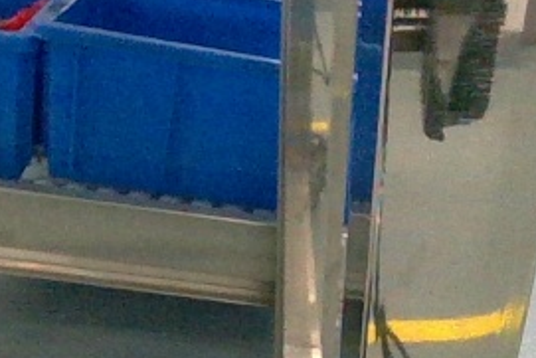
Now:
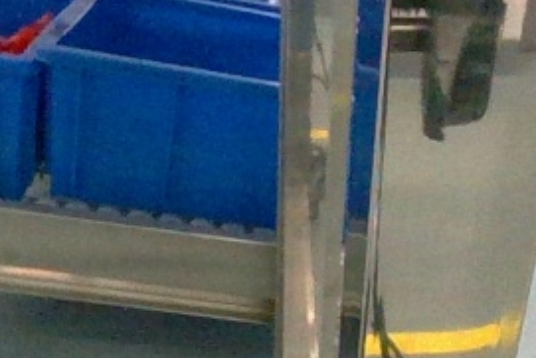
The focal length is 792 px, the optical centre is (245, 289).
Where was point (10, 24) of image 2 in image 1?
[8, 4]
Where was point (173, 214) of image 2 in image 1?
[172, 195]
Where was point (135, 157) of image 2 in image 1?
[135, 137]
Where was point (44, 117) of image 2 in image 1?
[42, 97]
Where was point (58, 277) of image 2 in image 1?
[56, 259]
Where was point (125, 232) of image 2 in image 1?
[125, 213]
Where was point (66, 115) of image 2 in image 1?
[64, 94]
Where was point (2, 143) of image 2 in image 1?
[0, 122]
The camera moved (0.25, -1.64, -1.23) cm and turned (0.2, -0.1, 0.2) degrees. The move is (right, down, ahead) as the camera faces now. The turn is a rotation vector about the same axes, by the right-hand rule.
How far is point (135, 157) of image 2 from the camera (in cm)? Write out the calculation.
Match in image 1: (135, 137)
Lens distortion: small
With the camera's turn undone = (135, 137) rotated by (-0.2, 0.1, -0.2) degrees = (136, 140)
Parallax in y = 140 - 157 = -17 px
Pixels from centre = 140 - 289 = -149 px
Depth = (focal length · move down - pixels from centre · move ahead) / parallax = (792 · (-1.64) - (-149) · (-1.23)) / (-17) = (-1298.88 - 183.27) / (-17) = -1482.15 / (-17) = 87.2 cm
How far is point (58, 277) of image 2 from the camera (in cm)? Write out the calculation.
Match in image 1: (56, 259)
Lens distortion: small
With the camera's turn undone = (56, 259) rotated by (-0.2, 0.1, -0.2) degrees = (57, 262)
Parallax in y = 262 - 277 = -15 px
Pixels from centre = 262 - 289 = -27 px
Depth = (focal length · move down - pixels from centre · move ahead) / parallax = (792 · (-1.64) - (-27) · (-1.23)) / (-15) = (-1298.88 - 33.21) / (-15) = -1332.09 / (-15) = 88.8 cm
